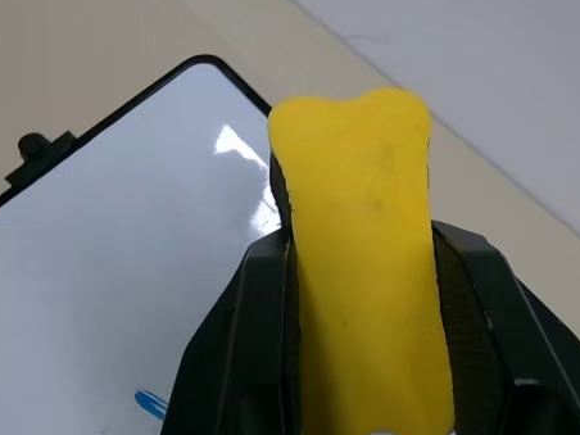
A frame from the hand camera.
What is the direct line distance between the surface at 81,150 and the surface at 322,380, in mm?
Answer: 161 mm
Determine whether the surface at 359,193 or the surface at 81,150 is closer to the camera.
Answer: The surface at 359,193
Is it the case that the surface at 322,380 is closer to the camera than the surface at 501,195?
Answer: Yes
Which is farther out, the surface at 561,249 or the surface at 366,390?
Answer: The surface at 561,249
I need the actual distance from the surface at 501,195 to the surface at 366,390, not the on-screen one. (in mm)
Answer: 465 mm
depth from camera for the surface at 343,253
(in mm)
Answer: 88 mm
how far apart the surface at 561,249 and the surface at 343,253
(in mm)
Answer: 459 mm
